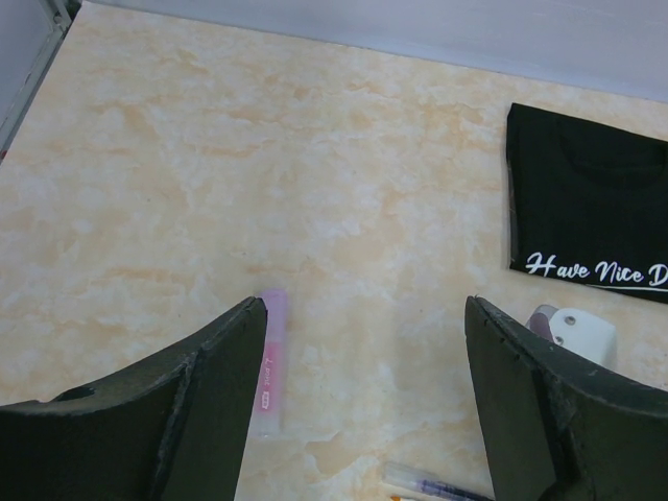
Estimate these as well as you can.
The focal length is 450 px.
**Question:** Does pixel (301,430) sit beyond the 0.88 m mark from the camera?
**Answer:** nope

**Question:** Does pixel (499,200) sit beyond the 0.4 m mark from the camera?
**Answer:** yep

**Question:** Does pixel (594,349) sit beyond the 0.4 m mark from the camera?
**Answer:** nope

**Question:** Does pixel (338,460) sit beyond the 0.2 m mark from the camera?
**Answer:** yep

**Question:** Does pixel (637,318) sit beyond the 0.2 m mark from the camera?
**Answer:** yep

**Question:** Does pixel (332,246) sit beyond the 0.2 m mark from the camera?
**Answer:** yep

